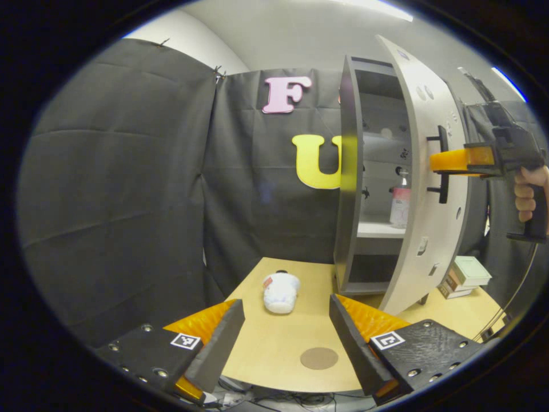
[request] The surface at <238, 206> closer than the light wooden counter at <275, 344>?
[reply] No.
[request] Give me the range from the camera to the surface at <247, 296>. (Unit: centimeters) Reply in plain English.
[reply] Measured from the camera, the surface at <247, 296> is 63.8 cm away.
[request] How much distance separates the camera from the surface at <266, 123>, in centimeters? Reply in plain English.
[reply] The surface at <266, 123> appears at a camera distance of 91.3 cm.
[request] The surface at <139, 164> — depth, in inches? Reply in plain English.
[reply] The surface at <139, 164> lies at roughly 24.0 in from the camera.
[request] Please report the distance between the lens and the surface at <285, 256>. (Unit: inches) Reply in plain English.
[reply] From the lens, the surface at <285, 256> is about 38.4 in away.
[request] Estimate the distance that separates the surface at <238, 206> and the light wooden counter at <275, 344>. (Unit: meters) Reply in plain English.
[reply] A straight line from the surface at <238, 206> to the light wooden counter at <275, 344> would be 0.764 m long.
